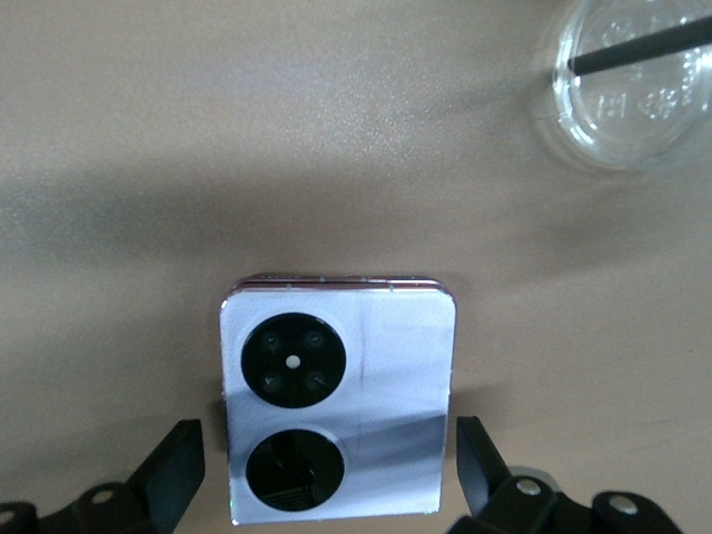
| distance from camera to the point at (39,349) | 13 centimeters |
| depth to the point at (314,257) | 14 centimeters |
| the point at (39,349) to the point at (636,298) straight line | 20 centimeters |
